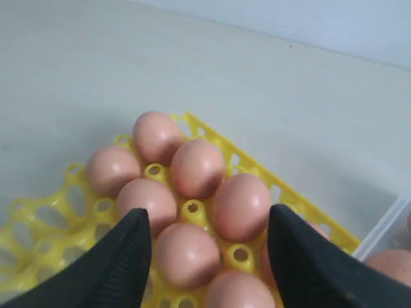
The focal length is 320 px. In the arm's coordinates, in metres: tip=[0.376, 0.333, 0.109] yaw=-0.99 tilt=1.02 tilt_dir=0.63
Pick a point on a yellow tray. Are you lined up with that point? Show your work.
Yellow tray: pixel (38, 224)
Going straight down, the gripper lands at: (216, 286)
Gap right in the picture ≈ -0.136 m
Gap up in the picture ≈ 0.052 m
Picture right, in the arm's axes = (cos(yaw), sin(yaw)) = (cos(-0.99), sin(-0.99)) = (0.549, -0.836)
Picture up, in the arm's axes = (-sin(yaw), cos(yaw)) = (0.836, 0.549)
Move = gap right × picture right + gap up × picture up = -0.136 × (0.549, -0.836) + 0.052 × (0.836, 0.549) = (-0.031, 0.142) m
Target = tip + move = (0.376, 0.333) + (-0.031, 0.142) = (0.345, 0.475) m
Length of the move = √((-0.031)² + 0.142²) = 0.145 m
Lined up (within 0.02 m)? 0.145 ≥ 0.02, so no
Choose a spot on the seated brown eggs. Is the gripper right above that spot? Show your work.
Seated brown eggs: pixel (240, 204)
Going straight down, the gripper lands at: (216, 286)
Gap right in the picture ≈ 0.017 m
Gap up in the picture ≈ 0.048 m
Picture right, in the arm's axes = (cos(yaw), sin(yaw)) = (cos(-0.99), sin(-0.99)) = (0.549, -0.836)
Picture up, in the arm's axes = (-sin(yaw), cos(yaw)) = (0.836, 0.549)
Move = gap right × picture right + gap up × picture up = 0.017 × (0.549, -0.836) + 0.048 × (0.836, 0.549) = (0.049, 0.012) m
Target = tip + move = (0.376, 0.333) + (0.049, 0.012) = (0.425, 0.345) m
Length of the move = √(0.049² + 0.012²) = 0.050 m
Lined up (within 0.02 m)? 0.050 ≥ 0.02, so no
